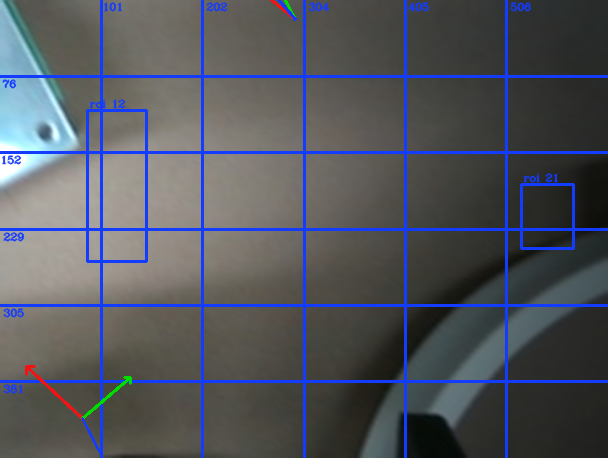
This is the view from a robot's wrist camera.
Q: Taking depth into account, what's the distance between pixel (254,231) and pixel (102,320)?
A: 4.3 cm.
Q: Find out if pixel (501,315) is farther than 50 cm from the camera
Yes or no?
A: No.
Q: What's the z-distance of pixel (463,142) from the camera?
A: 23.2 cm.
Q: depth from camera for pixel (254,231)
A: 22.6 cm.
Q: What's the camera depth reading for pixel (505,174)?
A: 23.6 cm.
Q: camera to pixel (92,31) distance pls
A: 20.8 cm.
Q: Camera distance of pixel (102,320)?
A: 22.2 cm.
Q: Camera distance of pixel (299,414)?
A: 23.7 cm.
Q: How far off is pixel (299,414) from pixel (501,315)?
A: 5.6 cm.
